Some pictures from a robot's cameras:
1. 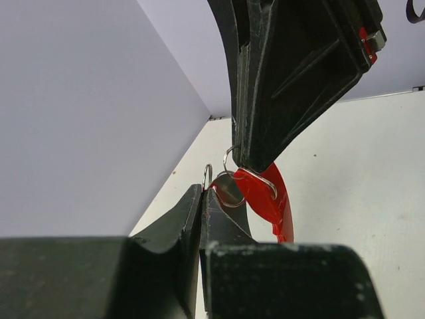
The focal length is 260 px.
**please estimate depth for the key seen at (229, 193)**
The camera sees the key seen at (229, 193) at a depth of 0.171 m.

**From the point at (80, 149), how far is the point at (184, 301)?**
The point at (80, 149) and the point at (184, 301) are 0.682 m apart.

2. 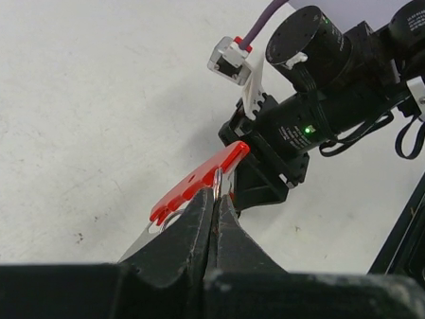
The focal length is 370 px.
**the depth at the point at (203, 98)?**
The distance between the lens and the point at (203, 98) is 0.543 m.

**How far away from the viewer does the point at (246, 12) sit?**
From where the picture was taken, the point at (246, 12) is about 0.704 m away.

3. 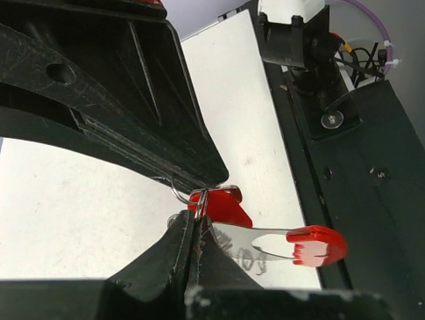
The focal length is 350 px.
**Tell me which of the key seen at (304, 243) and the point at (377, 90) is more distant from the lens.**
Given the key seen at (304, 243) and the point at (377, 90), the farther one from the lens is the point at (377, 90).

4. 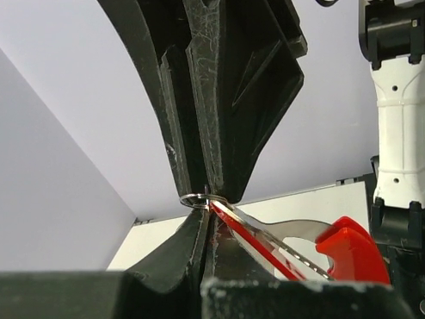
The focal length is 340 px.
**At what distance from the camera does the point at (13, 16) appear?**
Relative to the camera, the point at (13, 16) sits at a depth of 0.800 m.

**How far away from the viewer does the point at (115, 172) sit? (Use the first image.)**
From the lens, the point at (115, 172) is about 0.735 m away.

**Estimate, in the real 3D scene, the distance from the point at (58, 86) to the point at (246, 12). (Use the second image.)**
The Euclidean distance from the point at (58, 86) to the point at (246, 12) measures 0.395 m.

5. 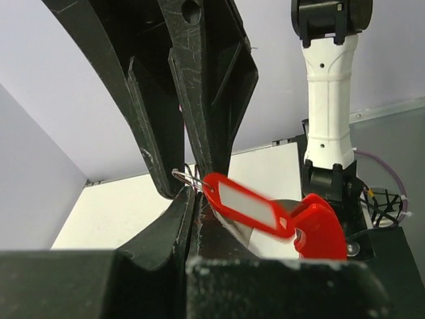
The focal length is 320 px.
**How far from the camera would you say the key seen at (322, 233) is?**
The range from the camera to the key seen at (322, 233) is 0.162 m.

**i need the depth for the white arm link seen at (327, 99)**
The white arm link seen at (327, 99) appears at a camera distance of 0.459 m.

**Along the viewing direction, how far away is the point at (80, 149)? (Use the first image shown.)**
Looking through the camera, the point at (80, 149) is about 0.662 m away.

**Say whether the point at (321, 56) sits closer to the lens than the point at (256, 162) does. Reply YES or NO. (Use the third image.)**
YES

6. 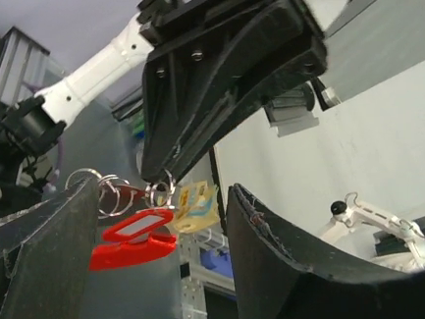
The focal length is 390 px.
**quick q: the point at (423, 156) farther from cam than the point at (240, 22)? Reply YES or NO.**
YES

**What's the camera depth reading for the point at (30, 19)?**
The point at (30, 19) appears at a camera distance of 0.734 m.

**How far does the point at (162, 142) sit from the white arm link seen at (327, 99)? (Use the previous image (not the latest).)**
As the crow flies, the white arm link seen at (327, 99) to the point at (162, 142) is 0.364 m.

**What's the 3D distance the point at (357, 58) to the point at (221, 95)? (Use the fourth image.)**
Measured in 3D, the distance from the point at (357, 58) to the point at (221, 95) is 0.618 m.

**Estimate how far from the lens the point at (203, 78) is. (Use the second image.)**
The point at (203, 78) is at a depth of 0.565 m.

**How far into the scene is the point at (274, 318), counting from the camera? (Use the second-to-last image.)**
The estimated depth of the point at (274, 318) from the camera is 0.030 m.

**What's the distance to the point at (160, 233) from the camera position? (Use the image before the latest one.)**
The camera is separated from the point at (160, 233) by 0.090 m.

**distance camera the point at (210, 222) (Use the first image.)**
The distance between the lens and the point at (210, 222) is 0.092 m.

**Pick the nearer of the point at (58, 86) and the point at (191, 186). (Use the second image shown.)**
Of the point at (191, 186) and the point at (58, 86), the one nearer the lens is the point at (191, 186).

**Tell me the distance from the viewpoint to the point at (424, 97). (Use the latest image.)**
The camera is separated from the point at (424, 97) by 2.368 m.

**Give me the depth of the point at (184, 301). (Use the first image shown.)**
The distance from the camera to the point at (184, 301) comes out to 0.069 m.

